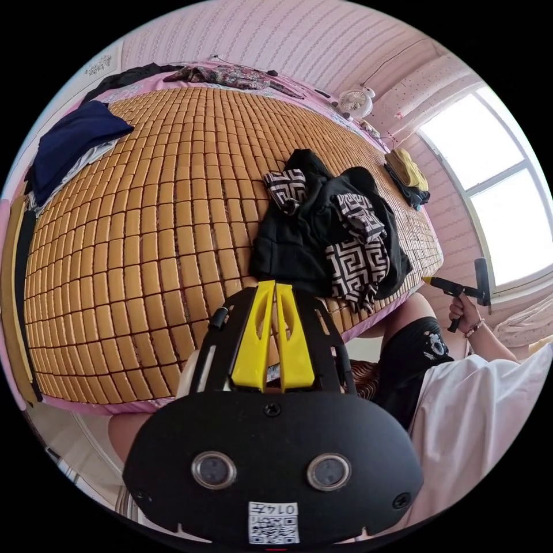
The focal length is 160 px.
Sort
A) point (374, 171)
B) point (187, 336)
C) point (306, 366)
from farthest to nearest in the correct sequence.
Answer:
point (374, 171)
point (187, 336)
point (306, 366)

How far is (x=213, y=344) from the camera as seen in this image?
73 mm

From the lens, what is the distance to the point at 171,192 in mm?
168

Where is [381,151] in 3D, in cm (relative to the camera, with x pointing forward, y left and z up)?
(69.9, -64.2, 81.7)

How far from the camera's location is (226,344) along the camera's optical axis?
0.073m

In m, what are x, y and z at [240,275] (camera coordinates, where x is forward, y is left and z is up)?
(0.187, 0.046, 0.007)

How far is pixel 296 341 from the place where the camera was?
7.7 centimetres

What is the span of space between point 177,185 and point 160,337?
7.62 inches

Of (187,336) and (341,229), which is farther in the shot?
(341,229)

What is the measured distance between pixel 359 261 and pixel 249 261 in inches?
6.51

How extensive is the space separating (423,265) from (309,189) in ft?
1.862

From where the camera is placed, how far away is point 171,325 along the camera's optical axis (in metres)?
0.143

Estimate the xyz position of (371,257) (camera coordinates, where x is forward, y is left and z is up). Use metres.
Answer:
(0.227, -0.143, 0.036)

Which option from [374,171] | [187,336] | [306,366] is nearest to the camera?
[306,366]

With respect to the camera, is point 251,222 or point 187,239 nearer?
point 187,239

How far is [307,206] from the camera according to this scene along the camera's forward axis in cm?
22.0

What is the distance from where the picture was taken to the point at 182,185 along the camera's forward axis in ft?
0.577

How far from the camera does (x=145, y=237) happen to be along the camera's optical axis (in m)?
0.147

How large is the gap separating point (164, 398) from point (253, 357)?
0.535 ft

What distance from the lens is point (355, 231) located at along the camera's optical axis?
22.4 cm

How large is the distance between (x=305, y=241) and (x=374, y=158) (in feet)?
2.493

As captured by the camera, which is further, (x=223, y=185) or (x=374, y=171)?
(x=374, y=171)

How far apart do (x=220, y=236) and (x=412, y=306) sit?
0.537 metres
